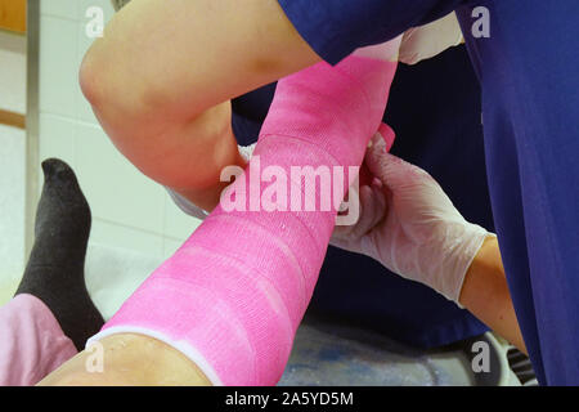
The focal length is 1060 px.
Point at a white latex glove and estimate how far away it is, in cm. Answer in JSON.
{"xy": [412, 225], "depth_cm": 101.0}
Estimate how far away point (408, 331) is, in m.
1.13
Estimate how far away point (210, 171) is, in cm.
89.4
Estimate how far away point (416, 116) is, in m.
1.07
